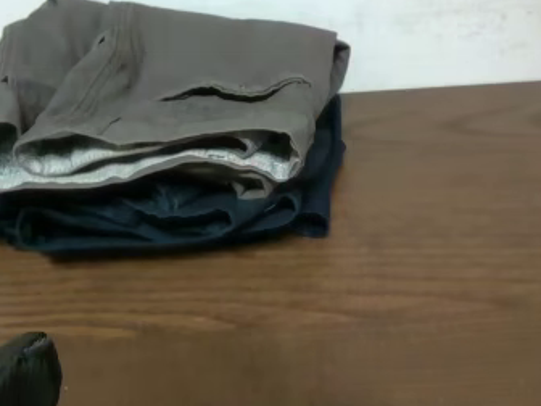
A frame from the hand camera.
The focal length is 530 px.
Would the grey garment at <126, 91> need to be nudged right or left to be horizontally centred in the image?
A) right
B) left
A
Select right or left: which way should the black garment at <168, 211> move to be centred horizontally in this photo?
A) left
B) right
B
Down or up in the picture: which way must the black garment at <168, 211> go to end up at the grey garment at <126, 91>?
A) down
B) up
B
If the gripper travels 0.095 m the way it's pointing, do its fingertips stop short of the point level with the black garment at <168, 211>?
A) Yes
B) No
A
